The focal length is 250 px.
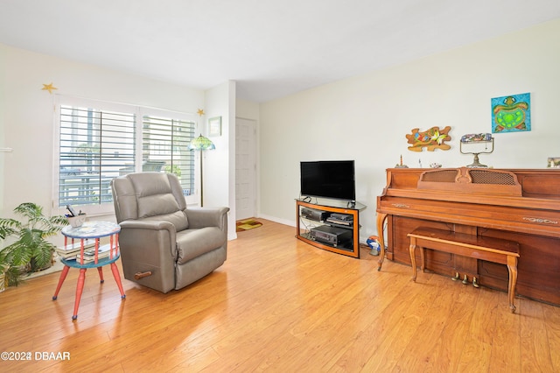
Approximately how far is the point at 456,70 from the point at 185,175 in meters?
4.00

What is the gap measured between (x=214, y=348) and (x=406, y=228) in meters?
2.38

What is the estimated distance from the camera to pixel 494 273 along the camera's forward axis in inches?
91.4

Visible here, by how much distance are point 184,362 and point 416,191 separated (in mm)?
2499

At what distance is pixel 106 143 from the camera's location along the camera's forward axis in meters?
3.37

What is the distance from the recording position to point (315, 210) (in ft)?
12.5

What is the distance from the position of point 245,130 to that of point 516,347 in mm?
4893

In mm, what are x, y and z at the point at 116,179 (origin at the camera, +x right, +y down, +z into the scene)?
(-1658, -67, 2541)

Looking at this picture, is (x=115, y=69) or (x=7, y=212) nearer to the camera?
(x=7, y=212)

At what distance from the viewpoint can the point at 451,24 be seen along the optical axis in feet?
7.75

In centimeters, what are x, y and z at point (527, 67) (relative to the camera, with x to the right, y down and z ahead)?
(239, -115, 242)

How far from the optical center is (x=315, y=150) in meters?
4.37

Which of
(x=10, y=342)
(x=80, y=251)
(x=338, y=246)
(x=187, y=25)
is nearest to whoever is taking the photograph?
(x=10, y=342)

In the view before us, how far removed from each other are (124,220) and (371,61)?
341 centimetres

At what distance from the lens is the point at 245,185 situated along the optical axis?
5.38 metres

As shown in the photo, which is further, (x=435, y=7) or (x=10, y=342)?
(x=435, y=7)

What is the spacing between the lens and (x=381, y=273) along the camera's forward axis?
269cm

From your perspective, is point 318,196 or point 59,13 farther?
point 318,196

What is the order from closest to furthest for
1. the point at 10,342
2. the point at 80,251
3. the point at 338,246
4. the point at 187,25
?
the point at 10,342
the point at 80,251
the point at 187,25
the point at 338,246

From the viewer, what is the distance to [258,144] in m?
5.48

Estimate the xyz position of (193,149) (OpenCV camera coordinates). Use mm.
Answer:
(-1341, -578, 3891)

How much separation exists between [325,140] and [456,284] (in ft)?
8.71

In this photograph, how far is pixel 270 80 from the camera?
3.89m
